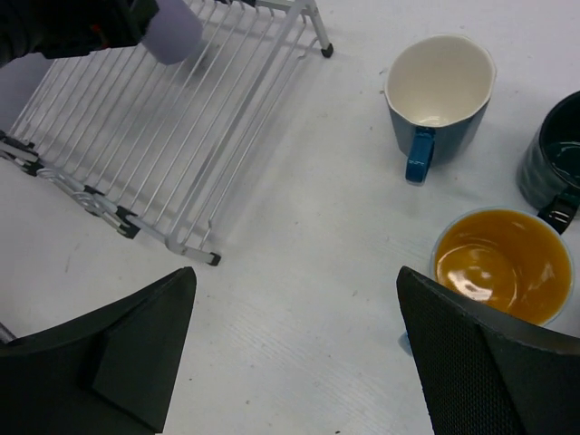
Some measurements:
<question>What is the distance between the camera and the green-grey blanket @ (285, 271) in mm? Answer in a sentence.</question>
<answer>I don't see a green-grey blanket.</answer>
<question>Point to the tabletop.</question>
<answer>(299, 208)</answer>
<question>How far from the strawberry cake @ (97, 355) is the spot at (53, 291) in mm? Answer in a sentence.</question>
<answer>I can't answer that: there isn't a strawberry cake in the photo.</answer>
